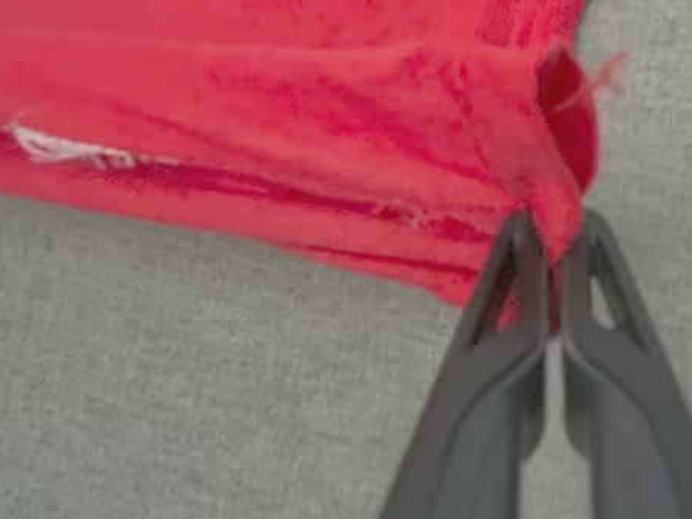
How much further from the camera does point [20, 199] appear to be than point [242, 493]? 4.2 cm
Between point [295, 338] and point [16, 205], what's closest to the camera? Point [295, 338]
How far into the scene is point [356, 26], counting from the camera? 18.6 cm
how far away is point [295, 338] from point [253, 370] 1.1 cm
